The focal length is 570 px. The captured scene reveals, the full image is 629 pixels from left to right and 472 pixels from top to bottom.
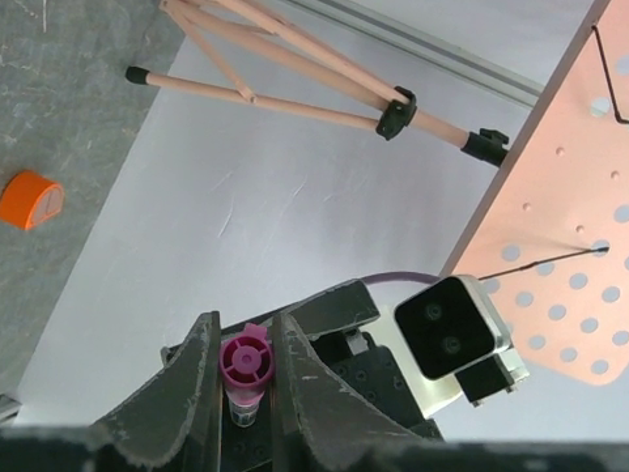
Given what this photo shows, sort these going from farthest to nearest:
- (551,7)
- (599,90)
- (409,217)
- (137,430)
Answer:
1. (409,217)
2. (551,7)
3. (599,90)
4. (137,430)

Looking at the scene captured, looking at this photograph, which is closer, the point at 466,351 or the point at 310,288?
the point at 466,351

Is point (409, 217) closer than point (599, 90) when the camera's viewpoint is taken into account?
No

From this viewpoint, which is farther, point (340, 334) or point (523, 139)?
point (523, 139)

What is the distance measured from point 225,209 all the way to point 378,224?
22.6 centimetres

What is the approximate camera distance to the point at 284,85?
852 millimetres

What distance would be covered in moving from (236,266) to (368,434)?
749mm

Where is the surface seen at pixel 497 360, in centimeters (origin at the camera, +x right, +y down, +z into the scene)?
(8.5, 5.9, 27.4)

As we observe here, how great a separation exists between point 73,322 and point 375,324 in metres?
0.621

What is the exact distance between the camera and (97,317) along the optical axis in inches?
30.92

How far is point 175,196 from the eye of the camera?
2.669ft

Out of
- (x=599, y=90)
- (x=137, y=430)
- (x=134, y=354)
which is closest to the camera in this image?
(x=137, y=430)

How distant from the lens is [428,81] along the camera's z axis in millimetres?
889

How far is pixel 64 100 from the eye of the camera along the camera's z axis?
52.6 cm

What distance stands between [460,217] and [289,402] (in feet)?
2.655

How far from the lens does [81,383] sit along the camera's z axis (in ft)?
2.548

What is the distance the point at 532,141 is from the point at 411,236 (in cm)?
29.0

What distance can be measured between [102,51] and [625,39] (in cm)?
50.5

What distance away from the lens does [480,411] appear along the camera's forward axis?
856mm

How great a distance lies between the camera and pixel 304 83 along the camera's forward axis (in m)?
0.856

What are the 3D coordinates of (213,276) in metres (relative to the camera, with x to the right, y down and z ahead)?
(-0.148, 0.059, 0.813)

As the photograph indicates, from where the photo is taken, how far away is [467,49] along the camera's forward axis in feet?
2.893

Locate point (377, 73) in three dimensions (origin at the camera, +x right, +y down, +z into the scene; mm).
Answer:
(91, -244, 878)
